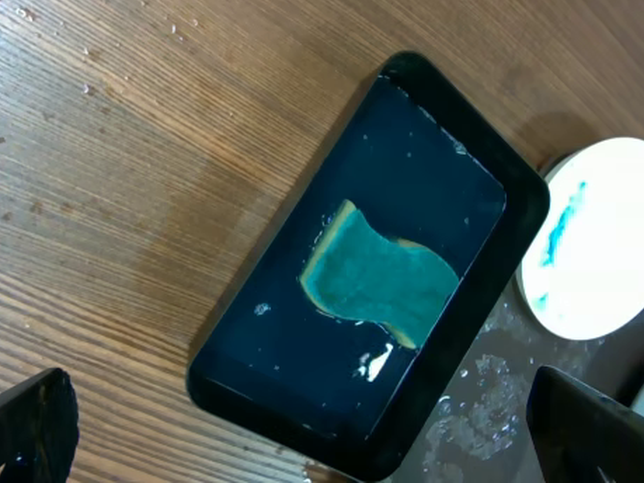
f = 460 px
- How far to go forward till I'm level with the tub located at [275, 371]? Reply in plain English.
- The along-axis distance from the fingertips to the tub located at [275, 371] works out to 7.3 inches.
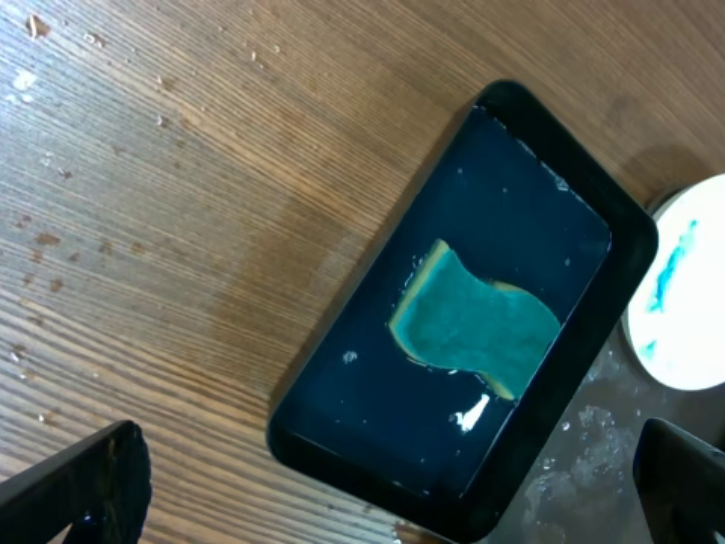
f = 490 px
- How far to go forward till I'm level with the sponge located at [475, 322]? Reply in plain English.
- The along-axis distance from the fingertips to the sponge located at [475, 322] works out to 8.1 inches.
